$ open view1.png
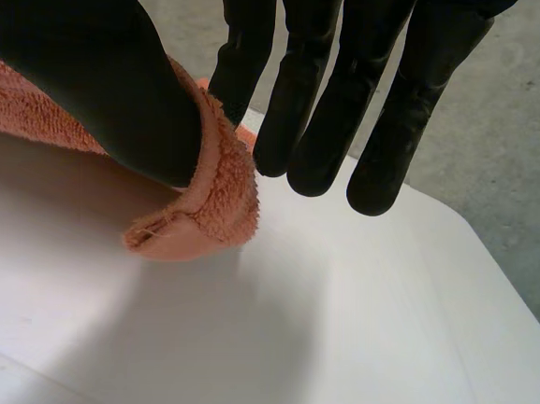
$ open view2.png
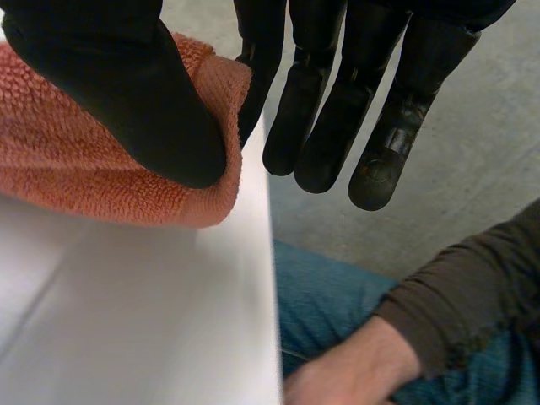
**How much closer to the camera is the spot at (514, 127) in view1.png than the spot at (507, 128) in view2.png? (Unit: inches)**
4.5

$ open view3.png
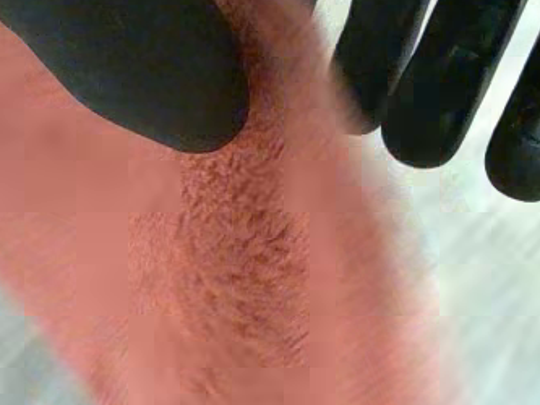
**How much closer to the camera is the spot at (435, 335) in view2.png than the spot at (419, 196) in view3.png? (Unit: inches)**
12.4

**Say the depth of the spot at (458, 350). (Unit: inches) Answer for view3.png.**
22.7

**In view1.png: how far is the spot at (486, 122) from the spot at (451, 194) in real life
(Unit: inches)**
4.9

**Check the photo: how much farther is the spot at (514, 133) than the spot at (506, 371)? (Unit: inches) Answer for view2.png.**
13.2

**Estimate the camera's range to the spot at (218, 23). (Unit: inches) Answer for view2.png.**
22.0

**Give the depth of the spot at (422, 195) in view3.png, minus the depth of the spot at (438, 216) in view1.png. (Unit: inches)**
3.9

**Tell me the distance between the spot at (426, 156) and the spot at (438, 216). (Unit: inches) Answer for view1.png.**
5.3

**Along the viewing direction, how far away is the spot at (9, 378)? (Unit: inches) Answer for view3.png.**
25.4

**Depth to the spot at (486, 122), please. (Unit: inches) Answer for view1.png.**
22.4

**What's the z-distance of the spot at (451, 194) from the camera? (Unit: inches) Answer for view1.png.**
24.4

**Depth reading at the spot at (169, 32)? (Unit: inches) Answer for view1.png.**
23.8

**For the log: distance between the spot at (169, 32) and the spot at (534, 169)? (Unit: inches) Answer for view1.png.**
24.4

